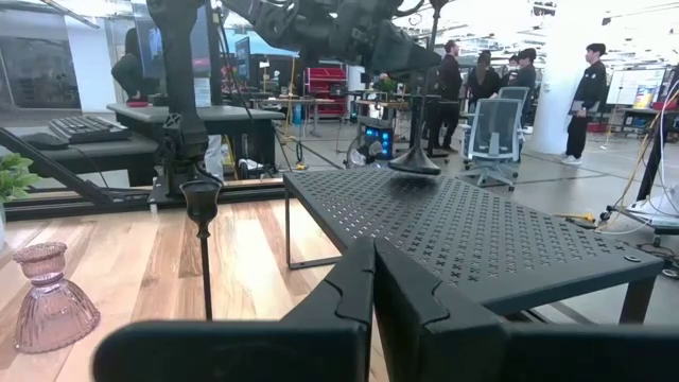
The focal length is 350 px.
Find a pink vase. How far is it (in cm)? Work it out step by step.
Position in the image: (57, 319)
Edge pixels: (56, 242), (57, 348)
Apparent span = √((57 − 56)² + (348 − 242)²) = 106 px
True span ≈ 10.1 cm
Depth = focal length × true span ÷ apparent span = 350 × 10.1 ÷ 106 = 33.3 cm
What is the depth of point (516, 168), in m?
4.43
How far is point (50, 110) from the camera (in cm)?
408.8
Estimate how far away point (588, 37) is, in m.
4.54
